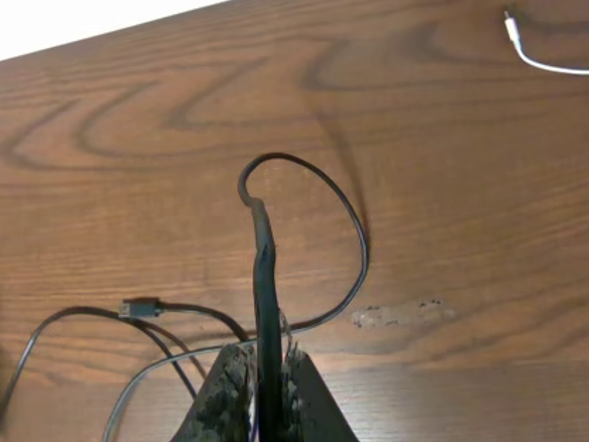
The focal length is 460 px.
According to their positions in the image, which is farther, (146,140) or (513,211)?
(146,140)

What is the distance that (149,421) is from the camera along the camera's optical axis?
16.36 inches

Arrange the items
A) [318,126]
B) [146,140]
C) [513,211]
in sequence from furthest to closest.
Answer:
[146,140], [318,126], [513,211]

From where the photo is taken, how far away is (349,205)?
397 mm

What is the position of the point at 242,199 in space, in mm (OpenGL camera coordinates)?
(-48, 19, -411)

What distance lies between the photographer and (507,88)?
1.256 feet

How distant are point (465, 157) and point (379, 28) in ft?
0.441

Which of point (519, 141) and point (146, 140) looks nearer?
point (519, 141)

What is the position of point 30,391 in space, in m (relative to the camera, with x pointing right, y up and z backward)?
(-0.268, -0.174, -0.442)

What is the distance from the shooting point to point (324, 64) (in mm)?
413

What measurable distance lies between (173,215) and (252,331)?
13.1cm

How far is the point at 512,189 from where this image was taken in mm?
376

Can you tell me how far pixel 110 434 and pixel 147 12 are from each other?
0.409 m

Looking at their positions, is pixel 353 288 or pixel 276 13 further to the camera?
pixel 276 13

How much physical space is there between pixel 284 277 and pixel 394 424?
150 millimetres

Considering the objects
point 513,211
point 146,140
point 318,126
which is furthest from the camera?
point 146,140

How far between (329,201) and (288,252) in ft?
0.187

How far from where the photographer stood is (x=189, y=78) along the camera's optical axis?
43.7 cm

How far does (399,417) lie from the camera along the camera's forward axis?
0.376 m

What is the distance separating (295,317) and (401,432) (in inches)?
4.94

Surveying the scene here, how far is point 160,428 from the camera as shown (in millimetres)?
413

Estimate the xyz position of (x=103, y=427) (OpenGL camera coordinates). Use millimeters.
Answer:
(-184, -199, -424)

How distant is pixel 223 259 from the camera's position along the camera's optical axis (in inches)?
16.35
